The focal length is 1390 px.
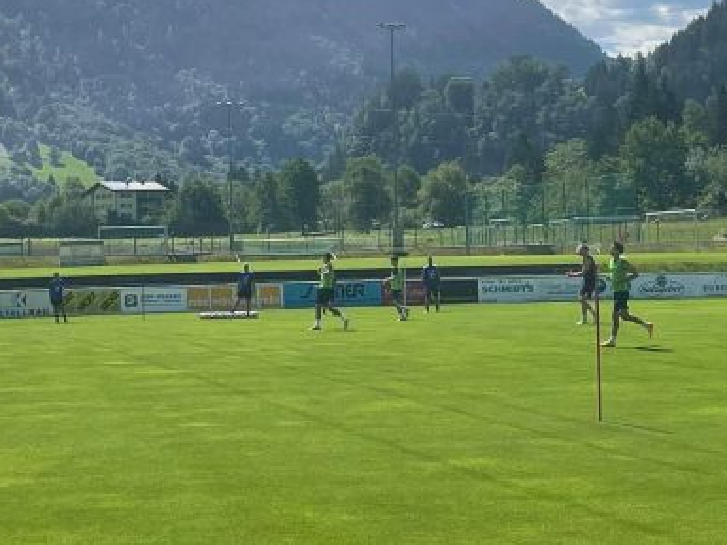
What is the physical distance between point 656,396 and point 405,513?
983cm

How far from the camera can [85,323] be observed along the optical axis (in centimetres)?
5076

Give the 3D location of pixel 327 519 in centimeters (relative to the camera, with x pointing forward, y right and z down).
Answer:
(1243, -33, 215)

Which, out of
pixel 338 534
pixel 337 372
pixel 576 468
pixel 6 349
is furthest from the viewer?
pixel 6 349

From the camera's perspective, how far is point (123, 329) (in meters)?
45.6

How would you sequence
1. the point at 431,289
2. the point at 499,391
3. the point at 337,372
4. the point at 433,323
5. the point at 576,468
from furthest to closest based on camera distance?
the point at 431,289
the point at 433,323
the point at 337,372
the point at 499,391
the point at 576,468

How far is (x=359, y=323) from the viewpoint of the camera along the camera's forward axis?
45.9 m

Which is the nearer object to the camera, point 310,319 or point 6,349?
point 6,349

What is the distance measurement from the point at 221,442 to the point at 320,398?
511 cm

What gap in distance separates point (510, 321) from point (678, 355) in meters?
14.5

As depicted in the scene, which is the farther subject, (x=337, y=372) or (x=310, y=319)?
(x=310, y=319)

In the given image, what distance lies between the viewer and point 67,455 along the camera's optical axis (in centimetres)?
1649

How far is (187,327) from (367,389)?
22.7 m

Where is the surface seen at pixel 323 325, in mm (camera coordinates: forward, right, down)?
(44899, -1302, 1679)

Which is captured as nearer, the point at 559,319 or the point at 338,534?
the point at 338,534

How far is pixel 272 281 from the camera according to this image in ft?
214

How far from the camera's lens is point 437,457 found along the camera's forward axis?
52.2ft

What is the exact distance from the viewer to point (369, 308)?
58.4 meters

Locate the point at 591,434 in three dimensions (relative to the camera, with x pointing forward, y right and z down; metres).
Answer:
(17.49, 2.74, 1.95)

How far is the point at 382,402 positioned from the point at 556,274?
4452cm

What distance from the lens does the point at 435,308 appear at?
176ft

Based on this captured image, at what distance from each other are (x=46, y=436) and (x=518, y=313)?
1264 inches

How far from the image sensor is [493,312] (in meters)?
50.9
